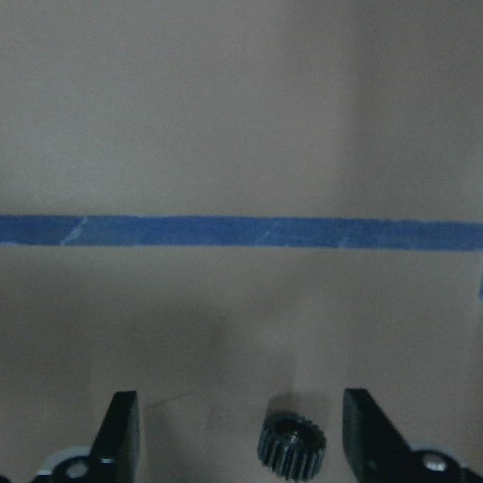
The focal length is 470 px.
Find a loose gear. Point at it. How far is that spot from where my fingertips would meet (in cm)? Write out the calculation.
Where the fingertips would meet: at (239, 410), depth ≈ 16.0 cm
Loose gear: at (290, 448), depth ≈ 15.4 cm
Ahead = object depth − fingertip depth = 15.4 − 16.0 = -0.6 cm
Right of the fingertips ≈ 1.6 cm
Down from the fingertips ≈ 1.0 cm
Total distance = √(ahead² + right² + down²) = √((-0.6)² + 1.6² + 1.0²) = 2.0 cm
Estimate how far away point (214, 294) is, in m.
0.156
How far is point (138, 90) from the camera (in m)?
0.140
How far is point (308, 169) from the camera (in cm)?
14.6
